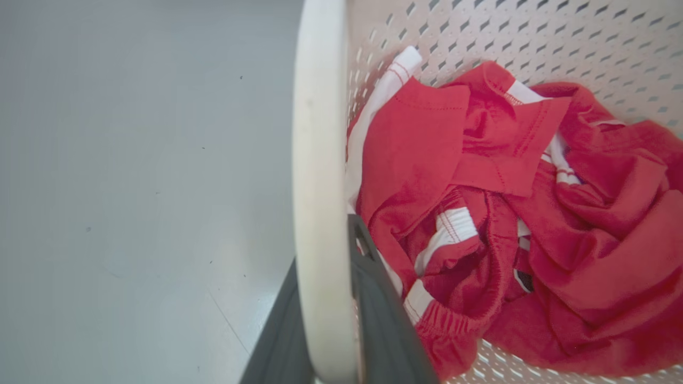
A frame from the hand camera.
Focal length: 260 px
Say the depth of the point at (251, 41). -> About 22.6 centimetres.
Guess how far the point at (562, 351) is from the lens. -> About 16.9 centimetres.
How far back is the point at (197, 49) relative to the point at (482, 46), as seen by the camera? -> About 5.0 centimetres.
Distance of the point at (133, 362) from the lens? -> About 19.3 centimetres.
